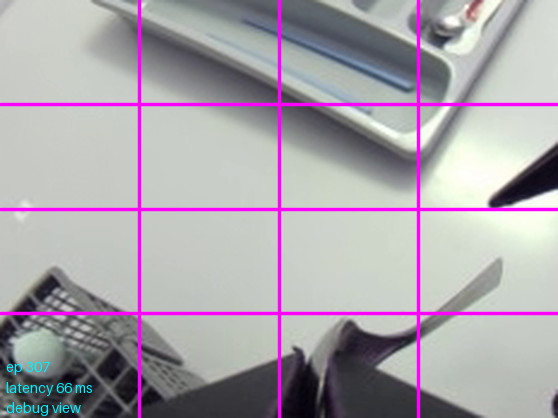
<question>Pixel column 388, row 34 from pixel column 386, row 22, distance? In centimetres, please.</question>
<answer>Close to 1.1 centimeters.</answer>
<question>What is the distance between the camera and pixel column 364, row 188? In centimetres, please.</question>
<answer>40.0 centimeters, roughly.</answer>
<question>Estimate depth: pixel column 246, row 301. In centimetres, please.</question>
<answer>Pixel column 246, row 301 sits about 38.5 centimeters away.</answer>
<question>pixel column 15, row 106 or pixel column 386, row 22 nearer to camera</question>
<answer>Should be pixel column 386, row 22.</answer>
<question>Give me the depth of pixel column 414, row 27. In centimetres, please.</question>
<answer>The camera is 41.8 centimeters from pixel column 414, row 27.</answer>
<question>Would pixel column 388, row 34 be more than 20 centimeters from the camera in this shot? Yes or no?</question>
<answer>yes</answer>
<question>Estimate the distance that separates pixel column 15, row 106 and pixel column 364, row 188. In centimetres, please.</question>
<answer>roughly 37.8 centimeters</answer>
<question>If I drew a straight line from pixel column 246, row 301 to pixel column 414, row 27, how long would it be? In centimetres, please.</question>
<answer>Best guess: 25.5 centimeters.</answer>
